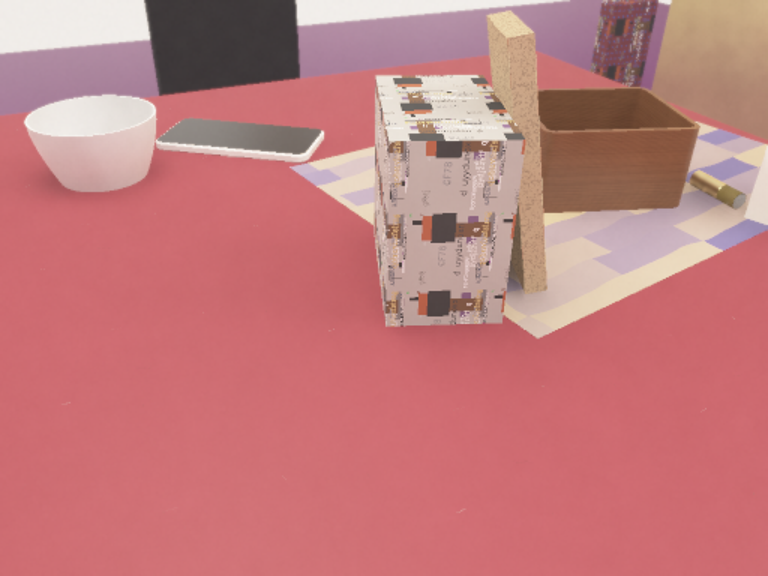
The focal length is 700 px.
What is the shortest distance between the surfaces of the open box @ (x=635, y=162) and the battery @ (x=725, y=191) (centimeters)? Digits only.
2.4
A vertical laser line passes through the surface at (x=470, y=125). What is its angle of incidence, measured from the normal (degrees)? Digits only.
0
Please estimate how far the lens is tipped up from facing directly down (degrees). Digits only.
57
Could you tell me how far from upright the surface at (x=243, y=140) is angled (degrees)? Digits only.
90
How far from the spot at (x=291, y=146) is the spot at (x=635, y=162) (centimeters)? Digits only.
30.7
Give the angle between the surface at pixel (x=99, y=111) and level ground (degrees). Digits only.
79
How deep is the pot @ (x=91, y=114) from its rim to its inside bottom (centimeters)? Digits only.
4.8
